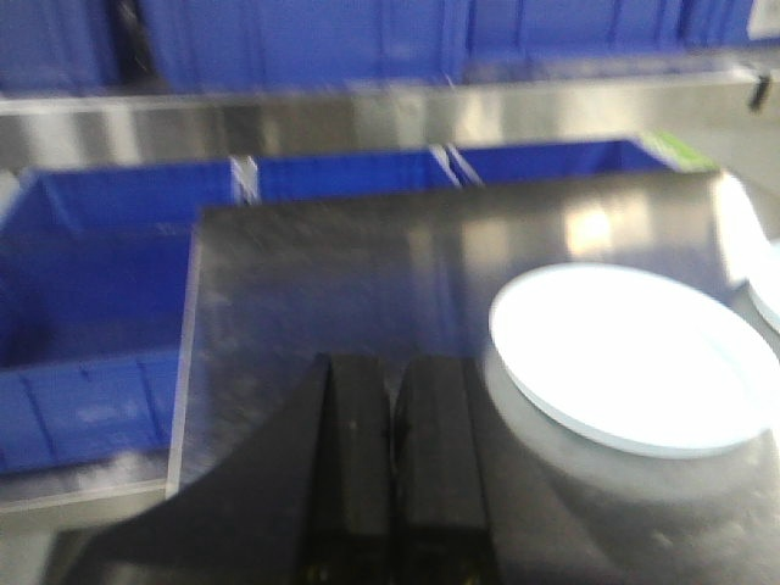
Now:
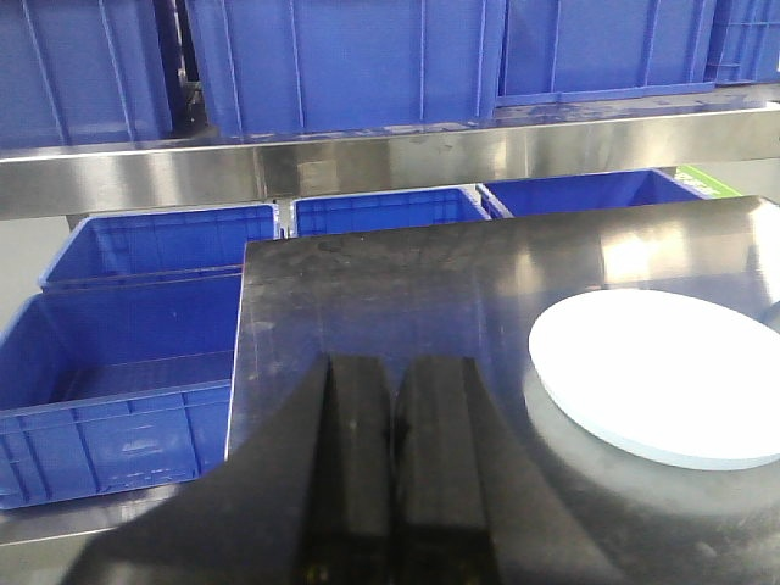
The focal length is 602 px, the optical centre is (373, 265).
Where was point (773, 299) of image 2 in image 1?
[733, 277]
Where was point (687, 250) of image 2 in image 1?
[650, 224]
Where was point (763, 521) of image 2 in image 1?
[718, 510]
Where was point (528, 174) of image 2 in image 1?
[495, 137]
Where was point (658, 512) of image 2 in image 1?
[617, 500]
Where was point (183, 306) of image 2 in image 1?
[139, 266]
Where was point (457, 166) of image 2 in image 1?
[423, 127]
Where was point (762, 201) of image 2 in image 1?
[724, 173]
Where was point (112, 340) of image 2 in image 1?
[64, 301]
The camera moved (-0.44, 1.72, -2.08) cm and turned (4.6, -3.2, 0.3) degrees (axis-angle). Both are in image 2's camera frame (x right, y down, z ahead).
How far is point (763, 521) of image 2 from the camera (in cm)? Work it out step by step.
Match in image 1: (718, 510)
Lens distortion: small
Corrected for the turn = (718, 510) rotated by (-4.6, 3.2, -0.3) degrees = (780, 576)
Parallax in y = 576 - 521 = 55 px
Pixels from centre = 576 - 265 = 311 px
Depth = (focal length * move down - pixels from centre * move ahead) / parallax = (602 * 1.72 - 311 * (-2.08)) / 55 = (1035.44 - (-646.88)) / 55 = 1682.32 / 55 = 30.6 cm
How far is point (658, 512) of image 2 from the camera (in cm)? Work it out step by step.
Match in image 1: (617, 500)
Lens distortion: small
Corrected for the turn = (617, 500) rotated by (-4.6, 3.2, -0.3) degrees = (668, 563)
Parallax in y = 563 - 512 = 51 px
Pixels from centre = 563 - 265 = 298 px
Depth = (focal length * move down - pixels from centre * move ahead) / parallax = (602 * 1.72 - 298 * (-2.08)) / 51 = (1035.44 - (-619.84)) / 51 = 1655.28 / 51 = 32.5 cm
